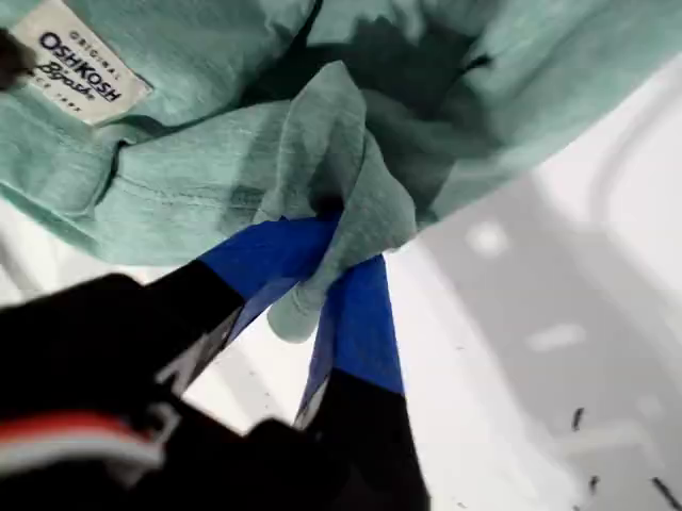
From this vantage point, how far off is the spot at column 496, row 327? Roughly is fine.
8 in.
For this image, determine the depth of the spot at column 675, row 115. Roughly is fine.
5 in.
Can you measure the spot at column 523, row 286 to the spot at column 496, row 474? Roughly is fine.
4 in.
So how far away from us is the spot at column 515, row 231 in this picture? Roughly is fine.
7 in.
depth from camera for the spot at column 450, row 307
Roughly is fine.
8 in.
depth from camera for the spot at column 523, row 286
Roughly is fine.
7 in.
